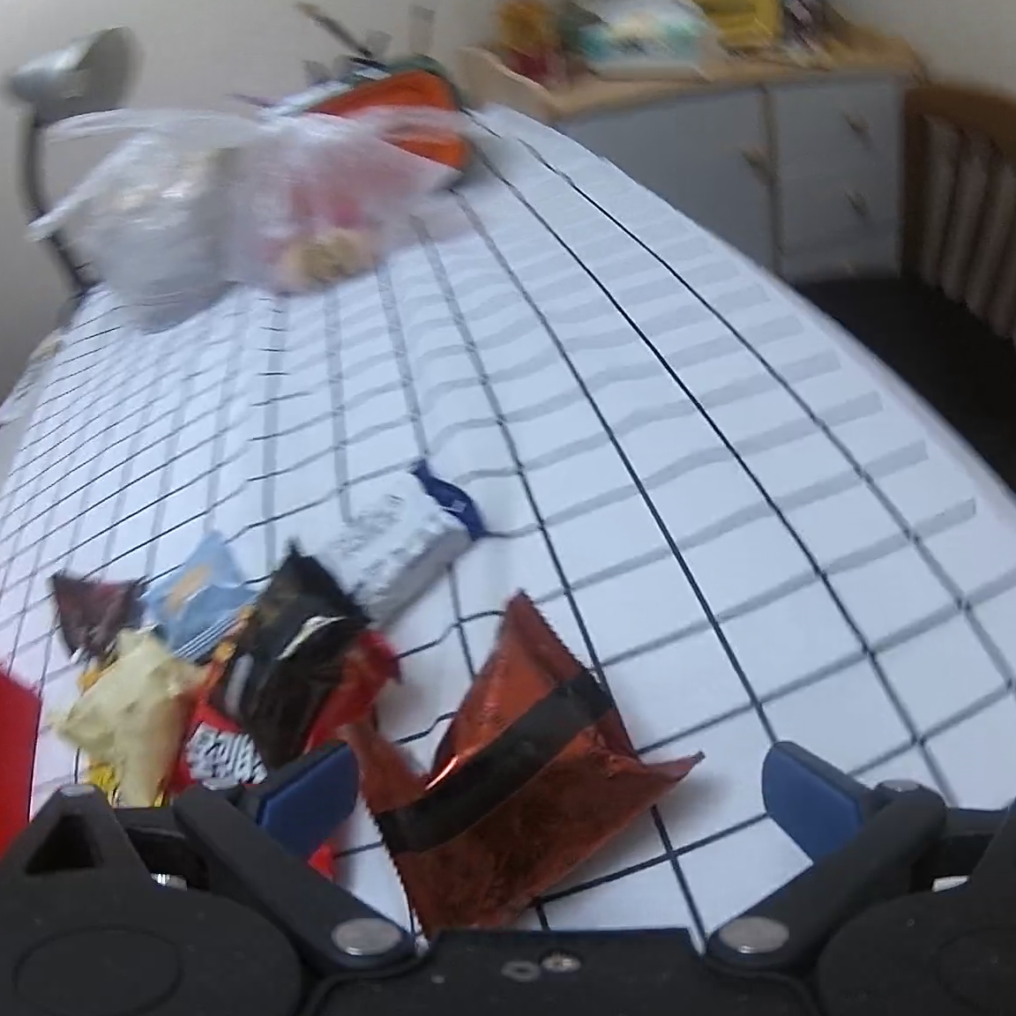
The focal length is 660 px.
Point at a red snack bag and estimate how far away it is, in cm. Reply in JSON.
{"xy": [535, 775], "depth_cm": 17.7}
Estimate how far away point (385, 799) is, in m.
0.181
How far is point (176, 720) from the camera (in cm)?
23.5
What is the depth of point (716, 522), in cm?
26.5
